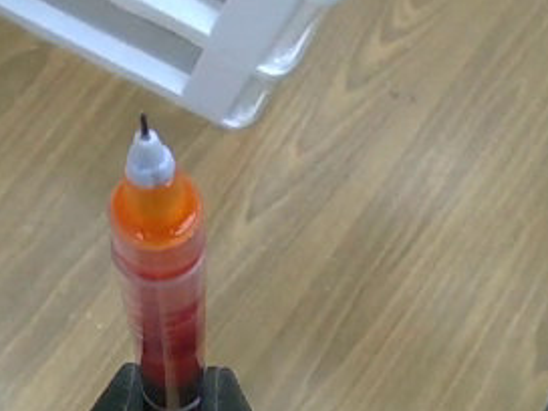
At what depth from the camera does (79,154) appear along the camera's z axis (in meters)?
0.378

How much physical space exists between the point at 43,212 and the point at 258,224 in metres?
0.105

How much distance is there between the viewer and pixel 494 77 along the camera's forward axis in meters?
0.455

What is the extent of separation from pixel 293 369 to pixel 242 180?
0.318ft

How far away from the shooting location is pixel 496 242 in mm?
431

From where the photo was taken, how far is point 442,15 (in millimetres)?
454

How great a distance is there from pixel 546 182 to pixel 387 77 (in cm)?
10.6

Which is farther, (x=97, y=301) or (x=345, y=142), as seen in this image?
(x=345, y=142)

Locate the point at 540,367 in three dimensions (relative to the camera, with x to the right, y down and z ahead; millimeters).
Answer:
(140, 86, 421)

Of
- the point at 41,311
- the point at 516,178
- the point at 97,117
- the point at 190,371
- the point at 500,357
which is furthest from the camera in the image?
the point at 516,178

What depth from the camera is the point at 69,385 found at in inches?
13.78

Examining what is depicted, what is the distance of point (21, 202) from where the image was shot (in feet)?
1.194

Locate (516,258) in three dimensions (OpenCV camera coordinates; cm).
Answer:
(12.9, 2.9, 43.2)

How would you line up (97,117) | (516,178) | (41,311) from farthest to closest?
(516,178) → (97,117) → (41,311)

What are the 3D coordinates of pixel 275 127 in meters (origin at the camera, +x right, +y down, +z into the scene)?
(0.000, -0.039, 0.410)

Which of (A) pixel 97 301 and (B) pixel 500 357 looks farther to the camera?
(B) pixel 500 357

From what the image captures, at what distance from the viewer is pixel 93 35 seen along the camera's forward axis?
0.381 metres

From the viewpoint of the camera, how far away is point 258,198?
39.8 centimetres

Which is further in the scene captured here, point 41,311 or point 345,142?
point 345,142

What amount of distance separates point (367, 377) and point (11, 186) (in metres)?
0.197

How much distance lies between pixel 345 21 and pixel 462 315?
0.550ft

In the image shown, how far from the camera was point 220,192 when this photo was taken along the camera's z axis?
39.3 centimetres
